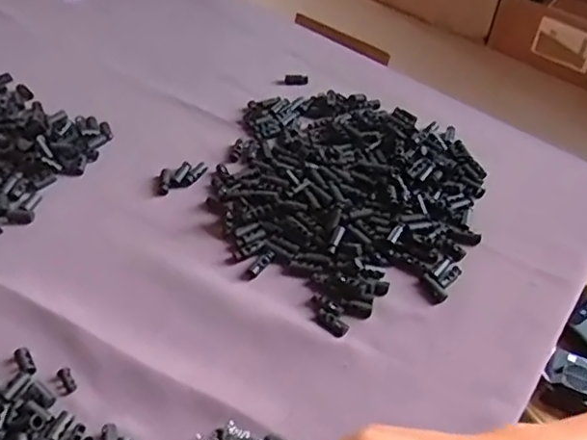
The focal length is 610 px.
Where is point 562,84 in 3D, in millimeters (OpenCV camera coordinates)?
(795, -402, 1737)

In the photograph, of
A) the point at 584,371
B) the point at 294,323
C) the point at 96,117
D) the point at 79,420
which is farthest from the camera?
the point at 584,371

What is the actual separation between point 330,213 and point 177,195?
0.13m

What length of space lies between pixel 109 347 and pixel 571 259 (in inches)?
14.60

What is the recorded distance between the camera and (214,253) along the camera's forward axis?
1.586 feet

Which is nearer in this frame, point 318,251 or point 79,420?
point 79,420

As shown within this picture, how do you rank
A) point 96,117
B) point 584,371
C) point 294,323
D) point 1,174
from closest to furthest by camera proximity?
point 294,323, point 1,174, point 96,117, point 584,371

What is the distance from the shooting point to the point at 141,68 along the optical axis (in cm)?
66.3

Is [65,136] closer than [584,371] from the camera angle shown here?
Yes

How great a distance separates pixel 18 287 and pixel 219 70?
0.32m

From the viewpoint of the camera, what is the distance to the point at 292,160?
1.802 feet

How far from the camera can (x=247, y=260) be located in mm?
475

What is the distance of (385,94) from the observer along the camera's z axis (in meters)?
0.64

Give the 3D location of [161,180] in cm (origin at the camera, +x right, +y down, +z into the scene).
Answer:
(-11.4, -3.4, 53.5)

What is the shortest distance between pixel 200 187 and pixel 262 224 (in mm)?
73

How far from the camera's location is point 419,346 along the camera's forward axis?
0.43 metres

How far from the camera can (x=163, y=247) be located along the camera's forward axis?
486 millimetres

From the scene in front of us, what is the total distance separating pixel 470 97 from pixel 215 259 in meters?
1.62

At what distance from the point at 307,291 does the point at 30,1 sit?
0.52 meters

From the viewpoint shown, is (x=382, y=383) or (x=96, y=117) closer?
(x=382, y=383)

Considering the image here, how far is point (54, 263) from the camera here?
1.550ft

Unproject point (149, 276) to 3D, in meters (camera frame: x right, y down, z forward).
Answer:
(-0.108, 0.043, 0.467)

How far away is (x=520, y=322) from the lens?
0.45 meters
